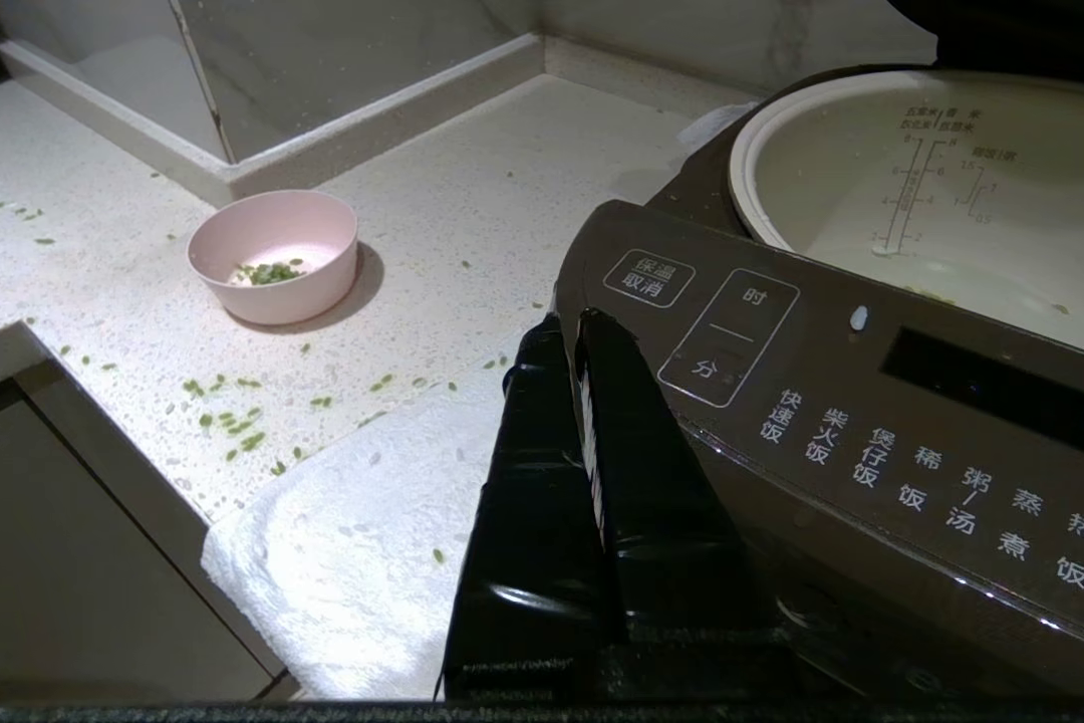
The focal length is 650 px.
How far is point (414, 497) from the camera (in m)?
0.35
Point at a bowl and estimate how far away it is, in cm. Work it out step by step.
Position in the image: (283, 227)
Edge pixels: (188, 257), (355, 257)
Apparent size = 355 − 188 = 167 px
Actual size ≈ 11.8 cm
Depth = focal length × actual size ÷ apparent size = 650 × 11.8 ÷ 167 = 45.9 cm
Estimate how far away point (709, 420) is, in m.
0.15
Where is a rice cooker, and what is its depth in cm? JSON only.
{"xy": [921, 257], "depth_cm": 38.0}
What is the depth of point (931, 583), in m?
0.12
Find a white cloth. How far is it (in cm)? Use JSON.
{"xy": [319, 555], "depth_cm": 32.7}
